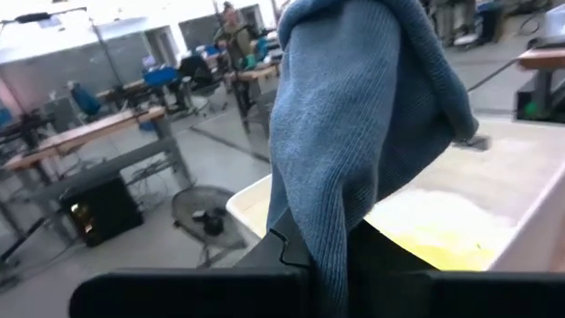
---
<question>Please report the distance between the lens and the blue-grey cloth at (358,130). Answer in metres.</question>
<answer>The depth of the blue-grey cloth at (358,130) is 0.08 metres.</answer>
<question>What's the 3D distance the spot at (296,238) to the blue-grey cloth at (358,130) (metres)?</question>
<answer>Taking depth into account, the spot at (296,238) and the blue-grey cloth at (358,130) are 0.03 metres apart.</answer>
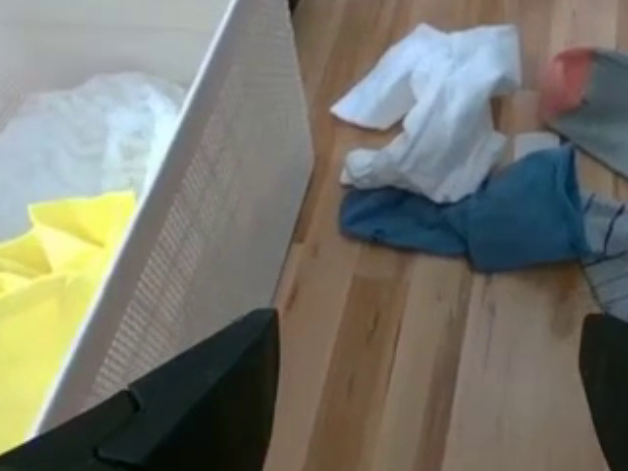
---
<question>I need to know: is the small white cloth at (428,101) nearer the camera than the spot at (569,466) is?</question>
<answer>no</answer>
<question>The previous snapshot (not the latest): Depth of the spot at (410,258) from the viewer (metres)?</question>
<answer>The spot at (410,258) sits 0.06 metres from the camera.</answer>
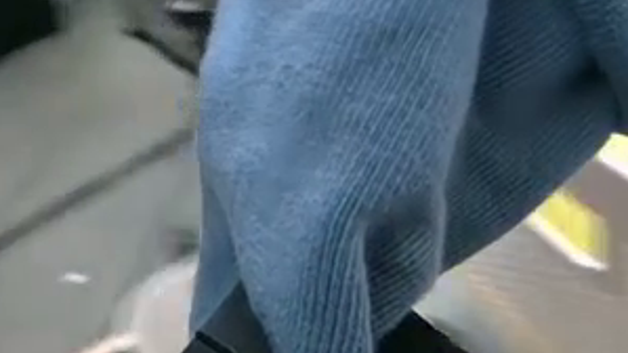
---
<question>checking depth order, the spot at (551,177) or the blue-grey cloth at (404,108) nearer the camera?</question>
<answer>Between the spot at (551,177) and the blue-grey cloth at (404,108), the one closer to the camera is the blue-grey cloth at (404,108).</answer>
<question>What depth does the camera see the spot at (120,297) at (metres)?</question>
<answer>Along the camera's viewing axis, the spot at (120,297) is 1.49 metres out.</answer>
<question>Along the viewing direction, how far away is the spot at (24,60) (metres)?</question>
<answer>Looking through the camera, the spot at (24,60) is about 2.45 metres away.</answer>
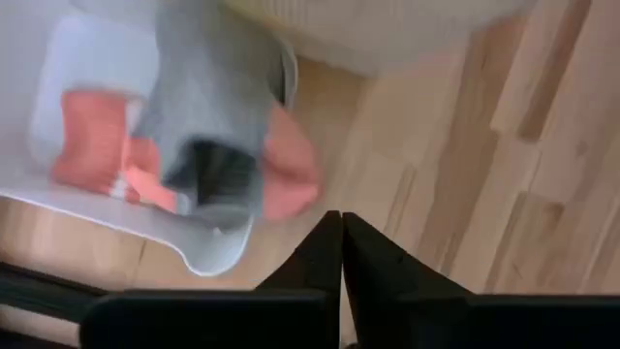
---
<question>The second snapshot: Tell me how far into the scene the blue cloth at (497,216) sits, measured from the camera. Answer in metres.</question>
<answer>The blue cloth at (497,216) is at a depth of 0.44 metres.</answer>
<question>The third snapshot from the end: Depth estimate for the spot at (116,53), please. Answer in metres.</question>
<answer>From where the picture was taken, the spot at (116,53) is about 0.50 metres away.</answer>
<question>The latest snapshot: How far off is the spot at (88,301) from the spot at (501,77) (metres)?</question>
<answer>Between the spot at (501,77) and the spot at (88,301), the distance is 0.37 metres.</answer>
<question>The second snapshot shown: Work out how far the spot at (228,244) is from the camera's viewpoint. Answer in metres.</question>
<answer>Judging by eye, the spot at (228,244) is 0.37 metres from the camera.</answer>
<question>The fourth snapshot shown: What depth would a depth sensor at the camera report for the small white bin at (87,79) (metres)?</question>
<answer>Measured from the camera, the small white bin at (87,79) is 0.23 metres away.</answer>
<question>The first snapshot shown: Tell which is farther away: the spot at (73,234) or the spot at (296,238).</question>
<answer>Of the pair the spot at (73,234) and the spot at (296,238), the one farther out is the spot at (73,234).</answer>
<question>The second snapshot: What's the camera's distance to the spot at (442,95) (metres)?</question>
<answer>From where the picture was taken, the spot at (442,95) is about 0.46 metres away.</answer>
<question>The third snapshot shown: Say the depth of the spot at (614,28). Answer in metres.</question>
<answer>The photo places the spot at (614,28) at a depth of 0.09 metres.</answer>
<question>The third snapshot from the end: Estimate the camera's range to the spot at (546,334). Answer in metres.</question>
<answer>The photo places the spot at (546,334) at a depth of 0.42 metres.</answer>
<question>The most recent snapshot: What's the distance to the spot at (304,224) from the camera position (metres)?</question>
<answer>The spot at (304,224) lies at roughly 0.25 metres from the camera.</answer>
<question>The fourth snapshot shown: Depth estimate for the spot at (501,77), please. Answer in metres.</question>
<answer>The estimated depth of the spot at (501,77) from the camera is 0.25 metres.</answer>
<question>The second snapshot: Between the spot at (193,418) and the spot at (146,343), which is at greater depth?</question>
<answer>Of the spot at (193,418) and the spot at (146,343), the one with the larger depth is the spot at (146,343).</answer>
